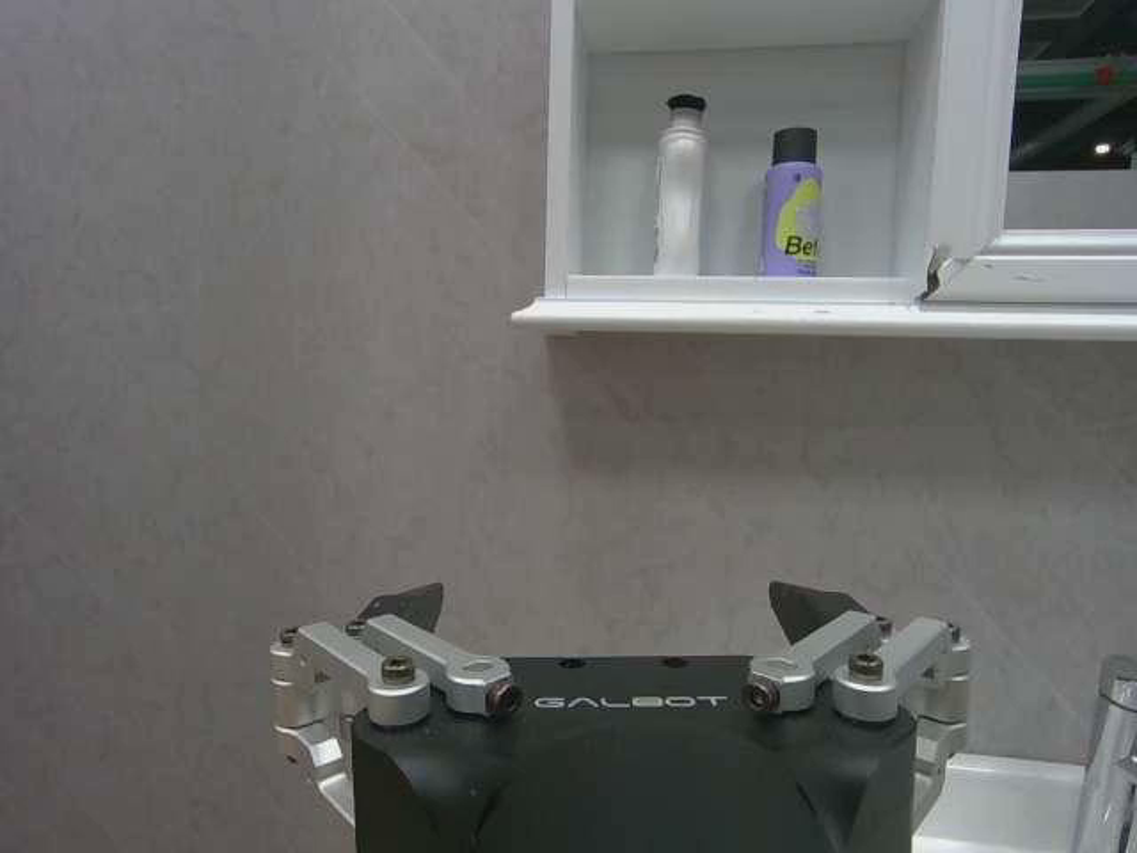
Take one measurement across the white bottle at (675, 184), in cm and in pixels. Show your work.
Actual size ~ 3.5 cm
Endpoints: (658, 184), (703, 185)
Size in the image = sqrt((703 - 658)**2 + (185 - 184)**2) = 45 px
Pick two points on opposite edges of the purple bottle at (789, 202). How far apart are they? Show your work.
Actual size ~ 4.5 cm
Endpoints: (763, 202), (821, 202)
Size in the image = 821 - 763 = 58 px
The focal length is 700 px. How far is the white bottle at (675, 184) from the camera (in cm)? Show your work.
Depth = focal length * actual size / size in the image = 700 * 3.5 / 45 = 54.4 cm
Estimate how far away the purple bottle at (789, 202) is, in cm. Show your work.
Depth = focal length * actual size / size in the image = 700 * 4.5 / 58 = 54.3 cm
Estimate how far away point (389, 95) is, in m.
0.64
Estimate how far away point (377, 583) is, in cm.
68.7
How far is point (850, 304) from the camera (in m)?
0.50
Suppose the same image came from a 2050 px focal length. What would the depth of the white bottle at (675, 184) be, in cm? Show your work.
Depth = focal length * actual size / size in the image = 2050 * 3.5 / 45 = 159.4 cm
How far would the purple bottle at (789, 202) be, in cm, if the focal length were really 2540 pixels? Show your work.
Depth = focal length * actual size / size in the image = 2540 * 4.5 / 58 = 197.1 cm
